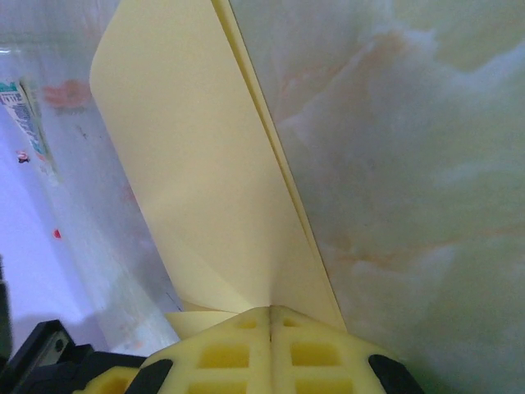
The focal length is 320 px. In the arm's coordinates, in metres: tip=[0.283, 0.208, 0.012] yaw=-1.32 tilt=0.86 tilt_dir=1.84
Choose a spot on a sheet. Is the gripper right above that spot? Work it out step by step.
Sheet: at (197, 164)
Going straight down, the gripper lands at: (278, 317)
Offset right in the image ≈ -0.031 m
Offset up in the image ≈ 0.041 m
Image right, in the arm's axes = (cos(yaw), sin(yaw)) = (cos(-1.32), sin(-1.32)) = (0.248, -0.969)
Image up, in the arm's axes = (-sin(yaw), cos(yaw)) = (0.969, 0.248)
Move = offset right × image right + offset up × image up = -0.031 × (0.248, -0.969) + 0.041 × (0.969, 0.248) = (0.032, 0.040) m
Target = tip + move = (0.283, 0.208) + (0.032, 0.040) = (0.315, 0.248) m
Distance to move = √(0.032² + 0.040²) = 0.051 m
Lined up (within 0.02 m)? 0.051 ≥ 0.02, so no
